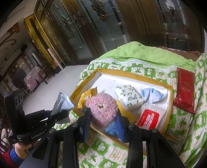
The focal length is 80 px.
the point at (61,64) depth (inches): 91.6
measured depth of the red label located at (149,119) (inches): 5.4
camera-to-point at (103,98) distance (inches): 4.5
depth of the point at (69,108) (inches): 7.0
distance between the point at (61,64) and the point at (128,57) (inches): 102.4
